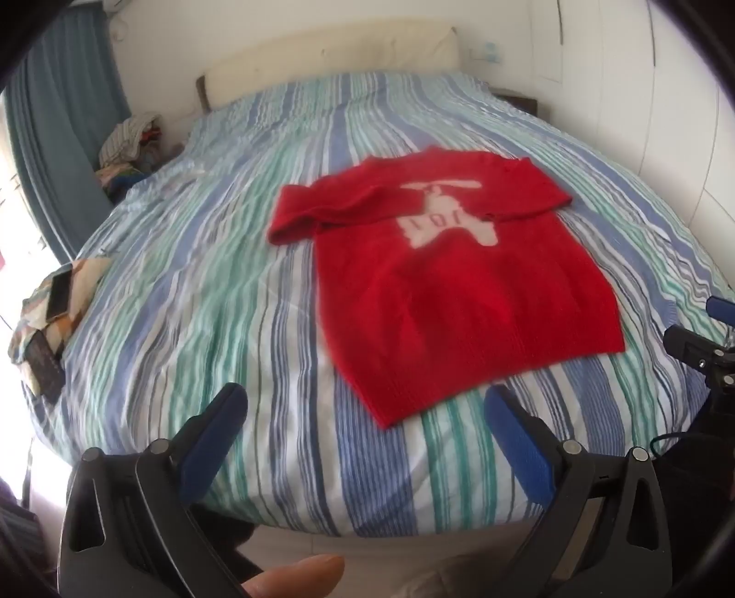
<question>point column 185, row 281 or point column 222, row 359 nearer to camera</question>
<answer>Point column 222, row 359</answer>
<question>Identify the one closer to the camera: point column 146, row 436 or point column 323, row 501.</question>
<answer>Point column 323, row 501</answer>
<question>How far is point column 310, row 474 from me, looking through this camera? I need it in mm.</question>
<answer>About 186 mm</answer>
<question>For point column 559, row 197 and point column 579, row 256, whose distance to the camera is larger?</question>
<answer>Point column 559, row 197</answer>
<question>In three-dimensional space, how far apart are point column 310, row 474 and point column 579, row 256? I need it in mm.</question>
<answer>About 370 mm</answer>
<question>Please give distance of point column 559, row 197 from point column 323, row 501. I need it in mm.</question>
<answer>About 514 mm</answer>
